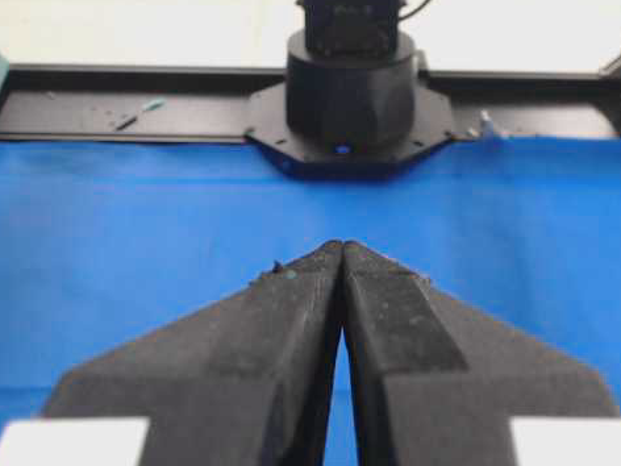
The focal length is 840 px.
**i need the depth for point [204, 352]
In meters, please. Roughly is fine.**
Approx. 0.10 meters.

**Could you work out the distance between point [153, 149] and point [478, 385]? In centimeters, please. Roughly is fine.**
Approx. 73 centimeters.

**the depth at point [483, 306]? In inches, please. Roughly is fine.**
Approx. 24 inches.

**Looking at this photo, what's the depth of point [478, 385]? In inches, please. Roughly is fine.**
Approx. 3 inches.

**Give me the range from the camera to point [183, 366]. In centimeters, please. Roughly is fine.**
Approx. 10 centimeters.

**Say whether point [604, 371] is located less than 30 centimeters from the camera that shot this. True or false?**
False.

